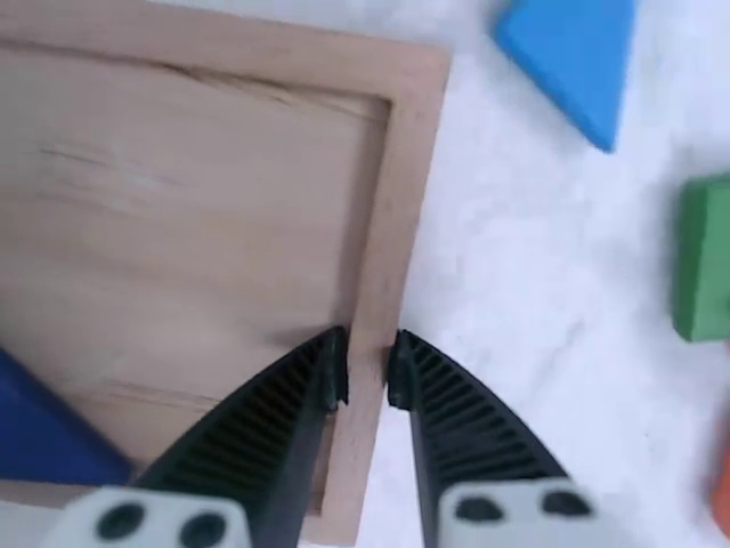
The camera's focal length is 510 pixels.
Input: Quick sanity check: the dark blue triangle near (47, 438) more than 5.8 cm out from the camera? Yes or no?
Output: Yes
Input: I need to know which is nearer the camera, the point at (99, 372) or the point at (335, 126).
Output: The point at (335, 126)
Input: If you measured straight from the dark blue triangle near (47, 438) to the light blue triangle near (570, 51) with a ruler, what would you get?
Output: 14.0 cm
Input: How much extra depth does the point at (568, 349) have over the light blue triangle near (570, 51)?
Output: 2.9 cm
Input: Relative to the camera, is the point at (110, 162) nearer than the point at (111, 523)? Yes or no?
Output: No
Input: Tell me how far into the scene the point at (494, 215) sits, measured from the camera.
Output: 10.8 cm
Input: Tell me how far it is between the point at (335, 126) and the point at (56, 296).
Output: 7.3 cm
